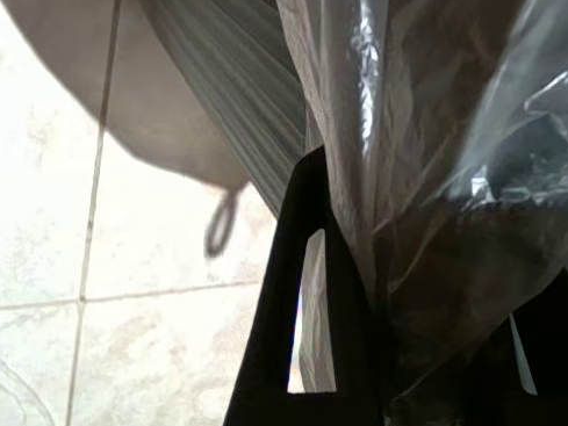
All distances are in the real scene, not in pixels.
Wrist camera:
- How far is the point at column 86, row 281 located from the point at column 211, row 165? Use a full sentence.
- Taking depth into account, the point at column 86, row 281 and the point at column 211, row 165 are 4.5 in apart.
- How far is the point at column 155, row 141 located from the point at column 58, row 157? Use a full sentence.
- Taking depth into account, the point at column 155, row 141 and the point at column 58, row 157 are 2.3 in apart.
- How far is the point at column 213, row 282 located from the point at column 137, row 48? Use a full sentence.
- Taking depth into account, the point at column 213, row 282 and the point at column 137, row 48 are 7.6 in apart.
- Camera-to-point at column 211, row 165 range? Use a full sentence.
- From the lens, the point at column 211, row 165 is about 20.1 in away.
